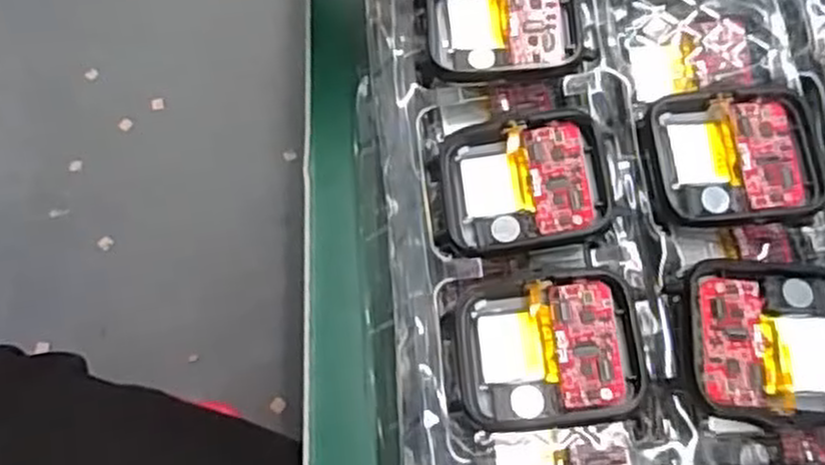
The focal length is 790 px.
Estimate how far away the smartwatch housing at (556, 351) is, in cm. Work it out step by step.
Edge pixels: (444, 350), (643, 351)
Real span ~ 4.7 cm
Span in pixels = sqrt((643 - 444)**2 + (351 - 350)**2) = 199 px
Distance from the camera = focal length * real span / span in pixels = 790 * 4.7 / 199 = 18.7 cm
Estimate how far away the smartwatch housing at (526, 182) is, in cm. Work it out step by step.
Edge pixels: (439, 182), (611, 183)
Real span ~ 4.5 cm
Span in pixels = sqrt((611 - 439)**2 + (183 - 182)**2) = 172 px
Distance from the camera = focal length * real span / span in pixels = 790 * 4.5 / 172 = 20.7 cm
